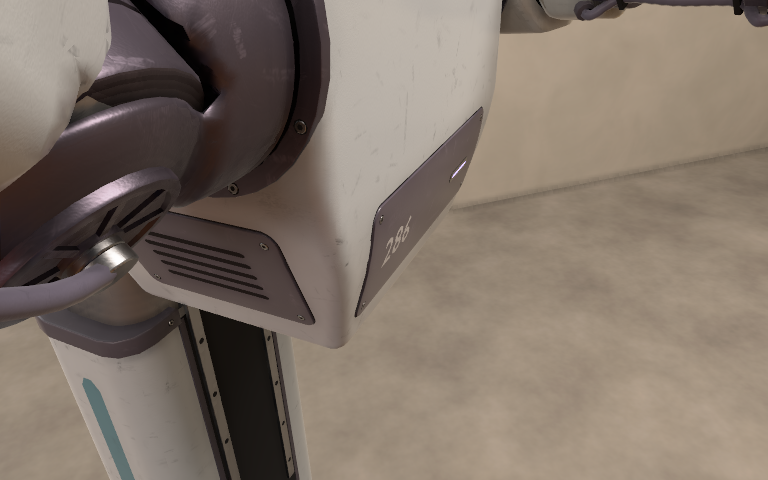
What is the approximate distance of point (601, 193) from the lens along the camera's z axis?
2687 millimetres

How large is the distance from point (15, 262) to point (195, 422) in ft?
1.284

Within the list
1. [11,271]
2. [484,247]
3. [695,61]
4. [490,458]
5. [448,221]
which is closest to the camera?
[11,271]

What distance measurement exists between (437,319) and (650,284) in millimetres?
820

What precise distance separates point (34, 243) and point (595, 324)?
189.2 cm

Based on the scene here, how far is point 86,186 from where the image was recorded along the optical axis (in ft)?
0.374

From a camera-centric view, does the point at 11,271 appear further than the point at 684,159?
No

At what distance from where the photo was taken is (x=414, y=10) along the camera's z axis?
0.243 metres

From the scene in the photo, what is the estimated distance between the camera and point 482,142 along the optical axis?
2466mm

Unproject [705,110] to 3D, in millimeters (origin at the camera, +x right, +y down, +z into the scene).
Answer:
(1693, -682, 2858)

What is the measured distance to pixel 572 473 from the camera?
52.13 inches

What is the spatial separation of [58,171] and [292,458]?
23.61 inches

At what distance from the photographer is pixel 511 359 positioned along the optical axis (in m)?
1.678

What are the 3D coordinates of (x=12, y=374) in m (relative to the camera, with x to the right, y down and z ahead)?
(-1.153, 0.417, 1.685)

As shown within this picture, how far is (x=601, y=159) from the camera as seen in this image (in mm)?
2763

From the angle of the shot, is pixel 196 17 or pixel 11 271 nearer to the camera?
pixel 11 271

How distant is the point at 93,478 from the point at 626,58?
262.6cm

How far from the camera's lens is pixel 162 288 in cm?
33.1

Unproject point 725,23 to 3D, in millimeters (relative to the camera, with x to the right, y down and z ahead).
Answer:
(1659, -1052, 2638)

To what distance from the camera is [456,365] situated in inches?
65.44

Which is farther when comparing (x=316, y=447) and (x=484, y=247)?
(x=484, y=247)

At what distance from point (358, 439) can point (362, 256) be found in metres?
1.292

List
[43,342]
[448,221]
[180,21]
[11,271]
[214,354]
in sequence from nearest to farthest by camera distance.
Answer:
[11,271]
[180,21]
[214,354]
[43,342]
[448,221]
